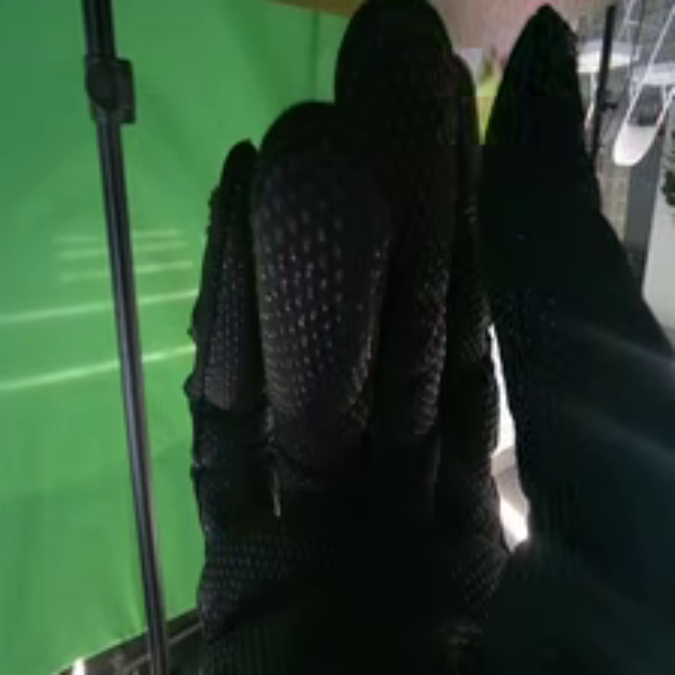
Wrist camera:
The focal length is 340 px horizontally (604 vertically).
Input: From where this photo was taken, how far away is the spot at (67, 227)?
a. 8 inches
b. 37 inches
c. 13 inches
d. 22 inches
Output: b. 37 inches
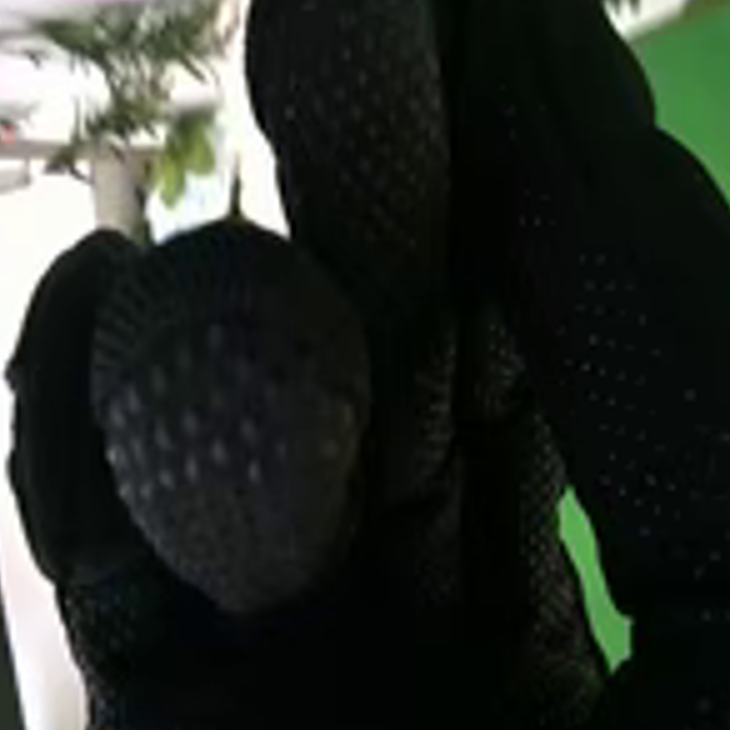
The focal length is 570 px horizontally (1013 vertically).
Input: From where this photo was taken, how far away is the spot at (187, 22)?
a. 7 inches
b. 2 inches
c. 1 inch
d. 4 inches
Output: a. 7 inches
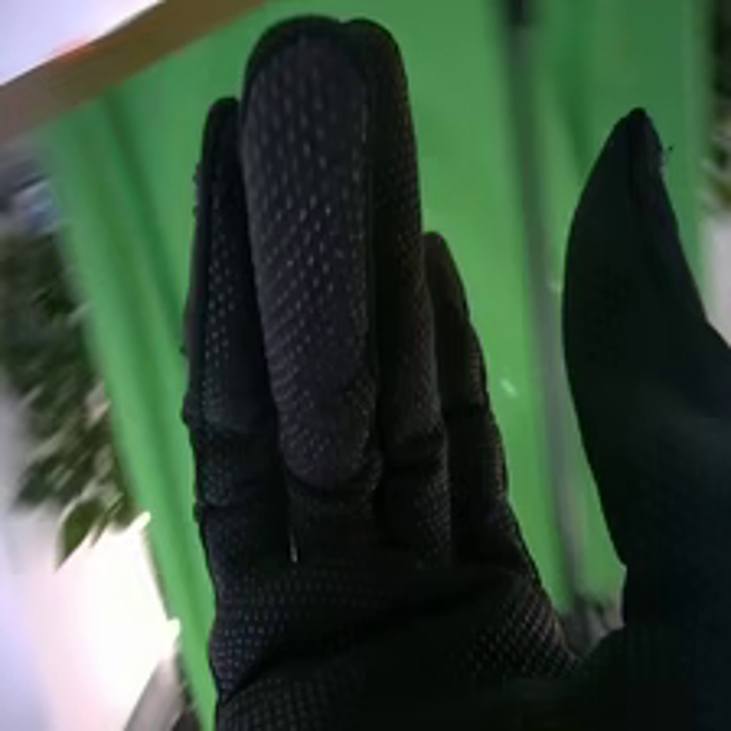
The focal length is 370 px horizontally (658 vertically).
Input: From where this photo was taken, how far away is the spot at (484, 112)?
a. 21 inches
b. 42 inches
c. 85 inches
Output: b. 42 inches
